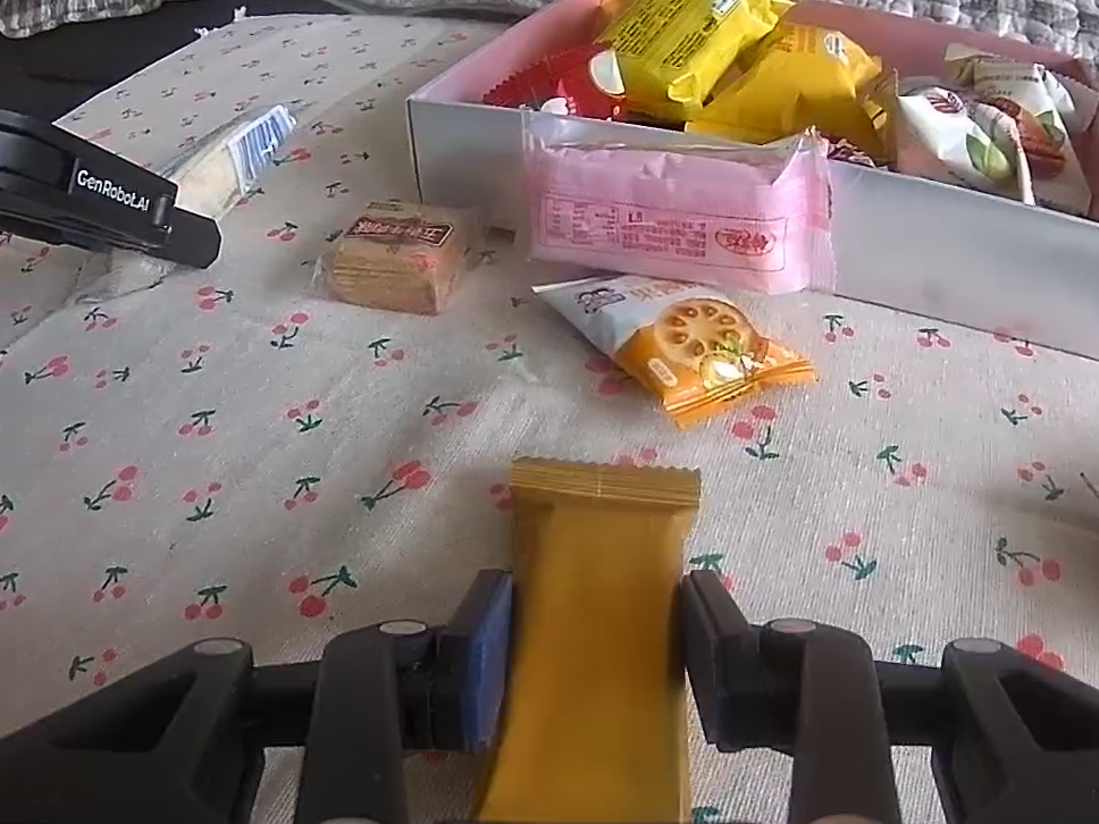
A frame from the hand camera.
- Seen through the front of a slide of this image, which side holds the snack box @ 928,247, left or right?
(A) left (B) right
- (B) right
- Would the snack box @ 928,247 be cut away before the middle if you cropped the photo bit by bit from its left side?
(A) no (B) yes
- (A) no
